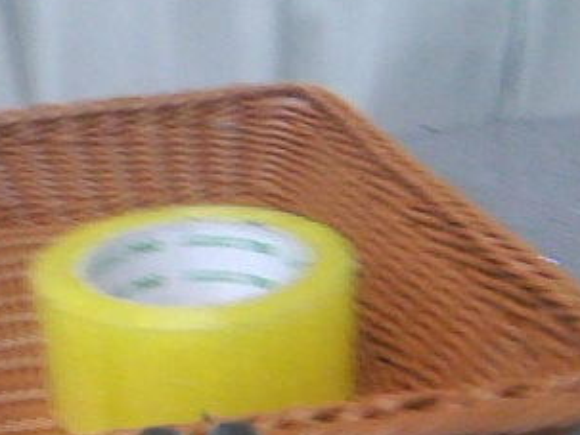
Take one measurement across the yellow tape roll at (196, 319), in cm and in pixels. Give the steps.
True size ≈ 10.4 cm
Edge pixels: (42, 333), (355, 292)
Size in pixels = √((355 - 42)² + (333 - 292)²) = 316 px
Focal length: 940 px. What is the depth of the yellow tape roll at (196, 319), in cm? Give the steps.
Depth = focal length × true size / size in pixels = 940 × 10.4 / 316 = 30.9 cm
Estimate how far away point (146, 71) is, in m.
0.658
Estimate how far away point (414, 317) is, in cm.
35.4
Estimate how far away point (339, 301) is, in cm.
30.6
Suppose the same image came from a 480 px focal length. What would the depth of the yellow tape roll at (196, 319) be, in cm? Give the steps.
Depth = focal length × true size / size in pixels = 480 × 10.4 / 316 = 15.8 cm
